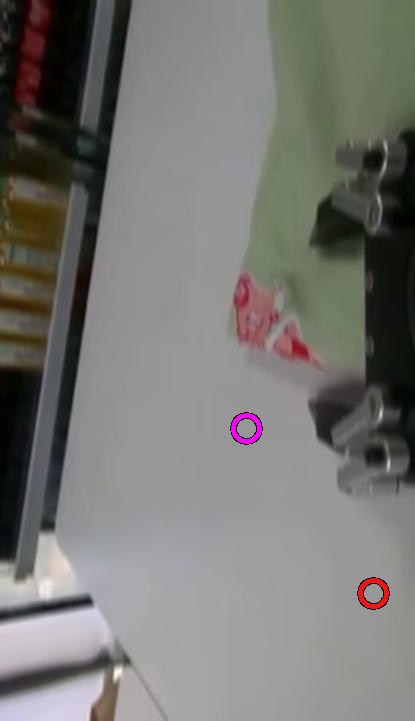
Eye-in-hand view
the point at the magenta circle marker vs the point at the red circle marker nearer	The point at the red circle marker
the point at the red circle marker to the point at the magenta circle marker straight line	11.0 centimetres
